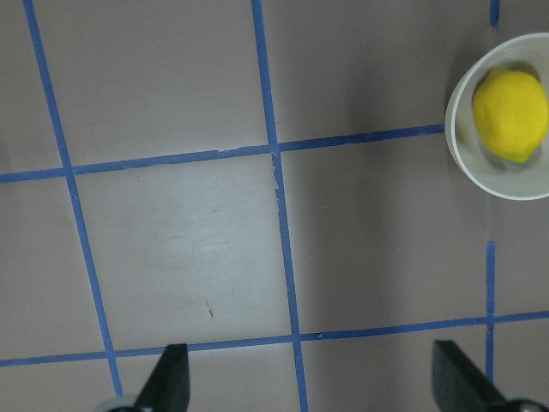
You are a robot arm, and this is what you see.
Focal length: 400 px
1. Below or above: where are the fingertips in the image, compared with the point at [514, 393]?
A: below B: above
B
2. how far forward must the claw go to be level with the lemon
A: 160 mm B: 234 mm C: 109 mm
B
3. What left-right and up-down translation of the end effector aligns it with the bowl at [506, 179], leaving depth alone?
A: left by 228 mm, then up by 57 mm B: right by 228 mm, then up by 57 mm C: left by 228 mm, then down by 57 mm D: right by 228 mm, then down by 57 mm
B
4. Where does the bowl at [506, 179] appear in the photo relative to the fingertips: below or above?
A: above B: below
A
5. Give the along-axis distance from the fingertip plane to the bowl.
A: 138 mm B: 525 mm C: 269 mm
C
